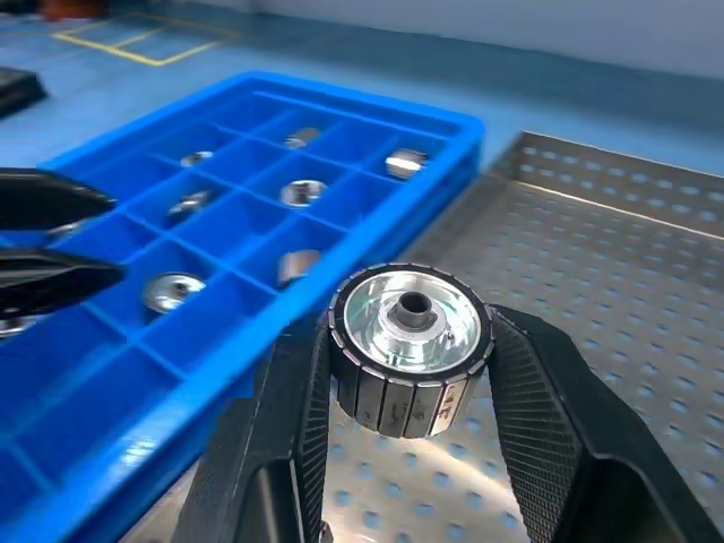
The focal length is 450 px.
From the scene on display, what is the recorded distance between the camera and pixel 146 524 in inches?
6.12

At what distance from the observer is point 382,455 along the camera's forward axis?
20.6 cm

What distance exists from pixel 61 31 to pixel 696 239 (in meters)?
1.054

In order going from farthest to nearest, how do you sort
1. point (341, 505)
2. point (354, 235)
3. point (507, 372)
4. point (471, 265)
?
point (471, 265) > point (354, 235) > point (341, 505) > point (507, 372)

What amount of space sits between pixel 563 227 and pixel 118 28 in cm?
88.9

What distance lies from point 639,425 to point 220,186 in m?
0.310

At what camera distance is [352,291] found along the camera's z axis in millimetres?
96

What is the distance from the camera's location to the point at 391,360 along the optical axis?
0.084 meters

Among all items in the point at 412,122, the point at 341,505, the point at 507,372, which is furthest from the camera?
the point at 412,122

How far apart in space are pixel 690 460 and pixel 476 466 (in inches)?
3.76

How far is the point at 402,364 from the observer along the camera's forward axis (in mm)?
83

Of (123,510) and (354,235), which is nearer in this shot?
(123,510)

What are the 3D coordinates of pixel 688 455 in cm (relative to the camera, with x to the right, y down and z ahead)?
(15.0, 8.4, 20.0)

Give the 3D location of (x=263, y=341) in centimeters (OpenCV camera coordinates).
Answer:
(-3.9, 3.0, 18.8)

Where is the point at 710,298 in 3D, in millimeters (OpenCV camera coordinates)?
(215, 17, 267)

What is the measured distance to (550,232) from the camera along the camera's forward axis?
1.051 feet

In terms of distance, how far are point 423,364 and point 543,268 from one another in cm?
23.8

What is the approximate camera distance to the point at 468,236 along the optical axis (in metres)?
0.319

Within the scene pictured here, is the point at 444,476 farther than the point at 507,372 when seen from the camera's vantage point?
Yes

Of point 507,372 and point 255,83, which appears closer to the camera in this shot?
point 507,372

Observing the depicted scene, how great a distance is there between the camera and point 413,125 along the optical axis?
356 mm

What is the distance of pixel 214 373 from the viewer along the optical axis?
0.177 meters

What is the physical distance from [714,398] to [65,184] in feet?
1.014
